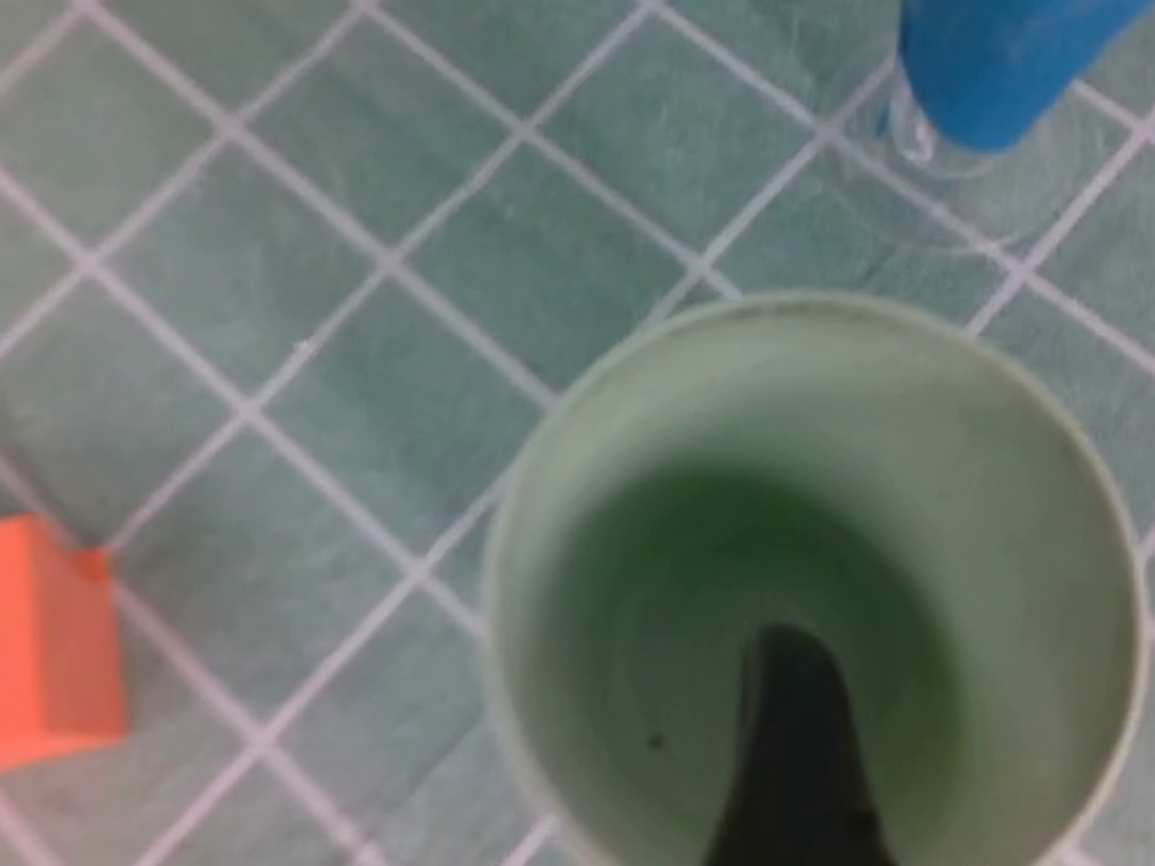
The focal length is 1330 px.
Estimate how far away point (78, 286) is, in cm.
28.5
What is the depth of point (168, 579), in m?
0.262
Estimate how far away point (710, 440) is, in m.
0.216
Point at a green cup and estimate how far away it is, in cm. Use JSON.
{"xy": [632, 535], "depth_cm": 22.5}
